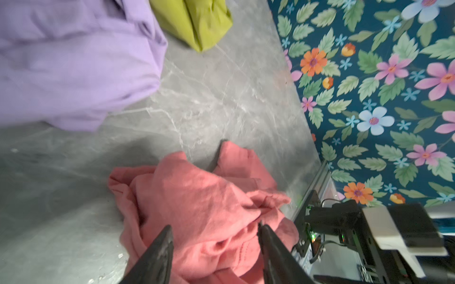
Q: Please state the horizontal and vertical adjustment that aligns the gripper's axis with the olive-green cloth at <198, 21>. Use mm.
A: 26 millimeters left, 131 millimeters up
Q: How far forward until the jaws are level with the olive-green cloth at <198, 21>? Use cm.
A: 20.2 centimeters
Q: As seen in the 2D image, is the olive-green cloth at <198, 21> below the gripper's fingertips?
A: no
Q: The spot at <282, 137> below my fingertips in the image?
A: no
